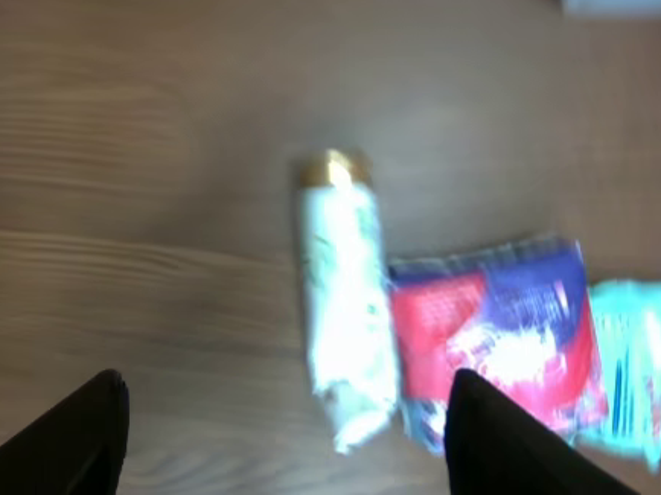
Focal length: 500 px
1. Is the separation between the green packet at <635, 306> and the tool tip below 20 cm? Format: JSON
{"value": false}
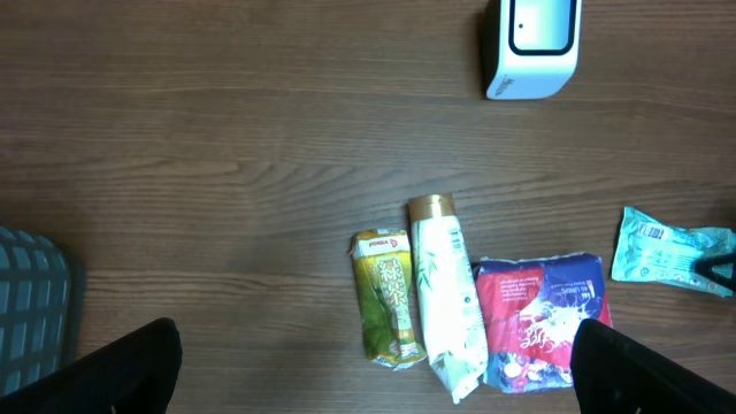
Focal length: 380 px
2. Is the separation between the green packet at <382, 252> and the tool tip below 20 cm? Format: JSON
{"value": false}
